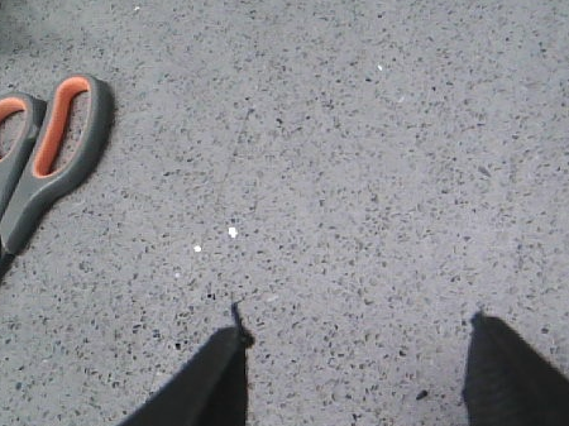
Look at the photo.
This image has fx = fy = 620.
Along the approach vector, what's the offset from the TCP to the scissors?
(A) 3.8 inches (B) 16.2 inches (C) 1.8 inches (D) 7.8 inches
(D) 7.8 inches

Give the horizontal offset in the image from the fingertips to the scissors.
(A) 6.5 inches to the right (B) 6.5 inches to the left
(B) 6.5 inches to the left

